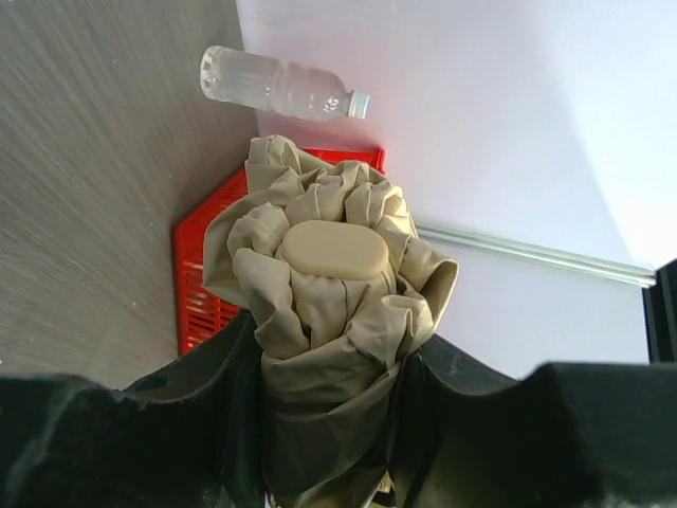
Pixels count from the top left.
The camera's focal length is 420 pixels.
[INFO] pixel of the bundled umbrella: [333, 249]
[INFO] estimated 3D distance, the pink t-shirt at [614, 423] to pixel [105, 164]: Pink t-shirt not visible.
